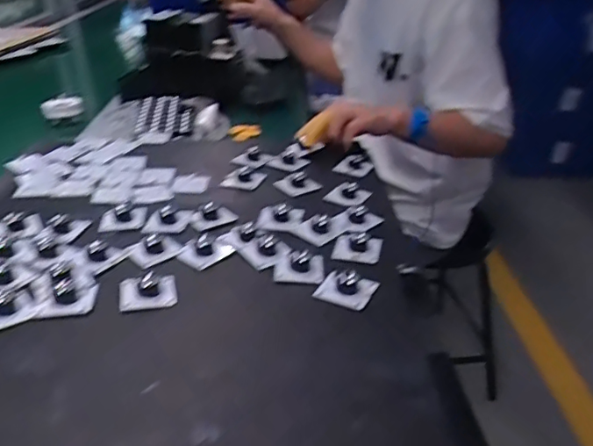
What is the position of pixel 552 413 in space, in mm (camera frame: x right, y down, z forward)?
(668, 498, 1412)

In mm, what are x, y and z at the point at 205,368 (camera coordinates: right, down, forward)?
(-64, 102, 380)

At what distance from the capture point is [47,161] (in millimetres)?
730

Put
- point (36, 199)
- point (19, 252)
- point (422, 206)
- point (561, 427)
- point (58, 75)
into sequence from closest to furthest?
1. point (19, 252)
2. point (36, 199)
3. point (422, 206)
4. point (561, 427)
5. point (58, 75)

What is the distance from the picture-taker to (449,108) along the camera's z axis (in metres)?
0.888

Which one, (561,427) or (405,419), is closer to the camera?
(405,419)

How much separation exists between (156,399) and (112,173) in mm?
414

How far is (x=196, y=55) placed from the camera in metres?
1.085

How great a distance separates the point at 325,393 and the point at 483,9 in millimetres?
708

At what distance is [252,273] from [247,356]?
114mm

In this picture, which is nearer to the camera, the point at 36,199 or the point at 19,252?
the point at 19,252

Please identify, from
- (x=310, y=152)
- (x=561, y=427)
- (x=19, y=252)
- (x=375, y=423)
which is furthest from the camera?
(x=561, y=427)

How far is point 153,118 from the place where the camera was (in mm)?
904

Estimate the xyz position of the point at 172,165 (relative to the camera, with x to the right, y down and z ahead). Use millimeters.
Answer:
(-169, -78, 737)

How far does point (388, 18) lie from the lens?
3.058 ft

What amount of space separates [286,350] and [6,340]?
0.205 metres

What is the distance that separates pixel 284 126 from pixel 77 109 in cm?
38.6

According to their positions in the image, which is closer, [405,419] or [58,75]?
[405,419]

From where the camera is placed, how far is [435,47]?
34.43 inches

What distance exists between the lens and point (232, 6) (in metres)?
1.206

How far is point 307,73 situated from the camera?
1377mm

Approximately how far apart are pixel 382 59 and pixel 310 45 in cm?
37.5

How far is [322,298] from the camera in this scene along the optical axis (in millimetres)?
463
